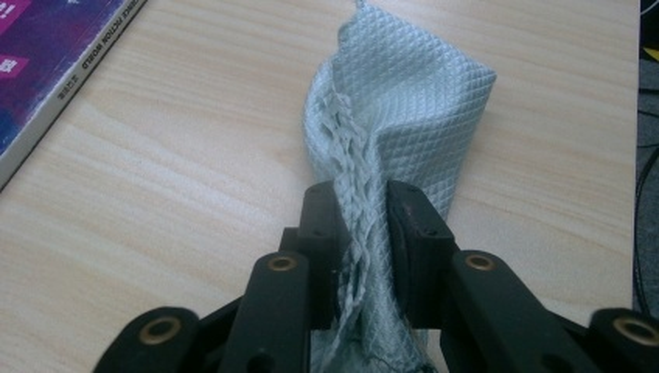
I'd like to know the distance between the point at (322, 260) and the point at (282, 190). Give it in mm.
58 mm
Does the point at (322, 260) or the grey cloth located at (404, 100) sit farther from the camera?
the grey cloth located at (404, 100)
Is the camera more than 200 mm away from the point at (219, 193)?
no
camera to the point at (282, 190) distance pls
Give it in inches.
4.9 in
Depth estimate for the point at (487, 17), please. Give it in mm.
156 mm
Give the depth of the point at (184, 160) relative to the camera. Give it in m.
0.131 m
